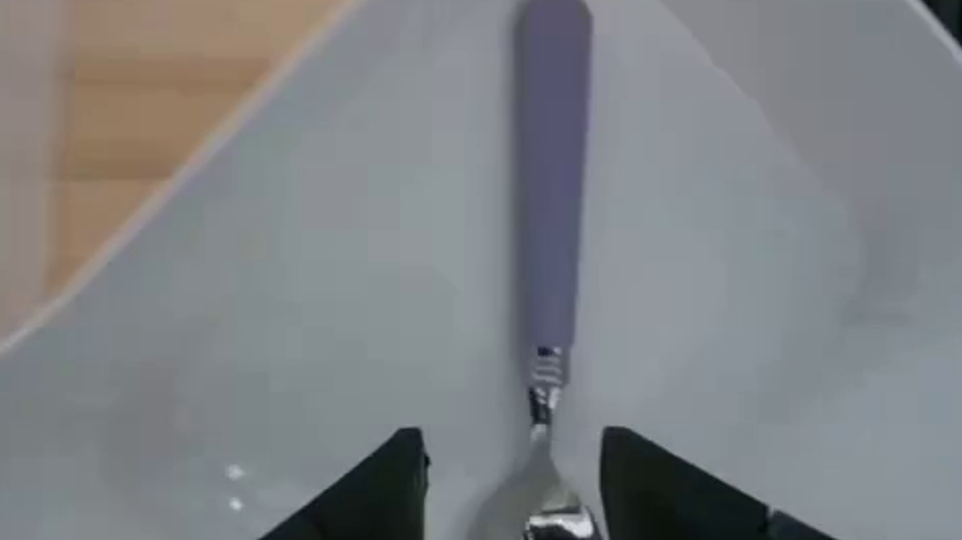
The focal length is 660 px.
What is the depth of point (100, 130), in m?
0.15
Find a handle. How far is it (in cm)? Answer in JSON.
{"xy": [553, 31], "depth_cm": 15.9}
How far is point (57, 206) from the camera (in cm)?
15.3
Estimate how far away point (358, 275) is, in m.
0.16
